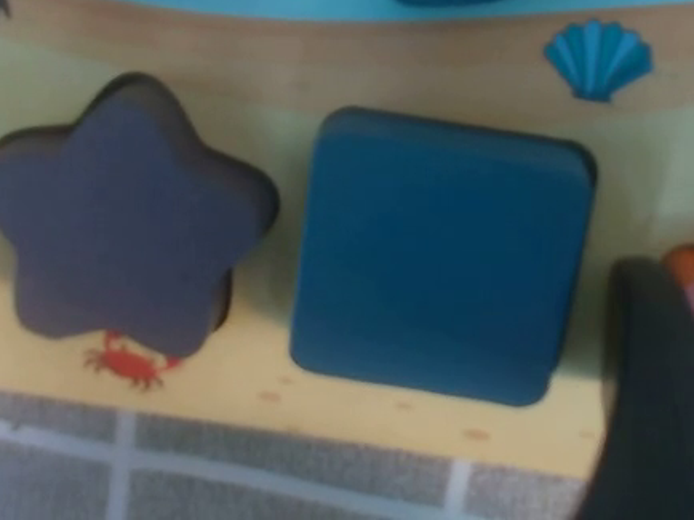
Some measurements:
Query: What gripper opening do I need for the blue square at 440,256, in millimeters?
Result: I'd say 33 millimeters.
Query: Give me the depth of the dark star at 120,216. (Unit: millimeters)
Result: About 115 millimeters.
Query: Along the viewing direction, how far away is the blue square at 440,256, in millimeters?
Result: It's 114 millimeters away.
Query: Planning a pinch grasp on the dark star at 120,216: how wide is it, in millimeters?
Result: 34 millimeters, roughly.
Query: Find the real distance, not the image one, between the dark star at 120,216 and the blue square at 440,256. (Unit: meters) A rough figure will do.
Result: My estimate is 0.04 meters.
